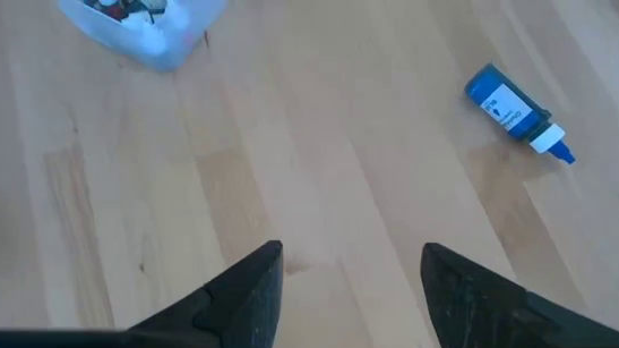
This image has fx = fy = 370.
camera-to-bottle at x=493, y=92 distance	34cm
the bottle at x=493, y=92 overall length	12cm
